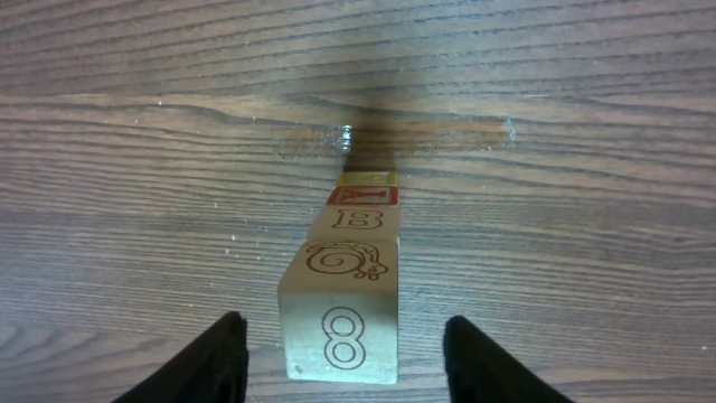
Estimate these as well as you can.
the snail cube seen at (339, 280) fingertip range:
15 millimeters
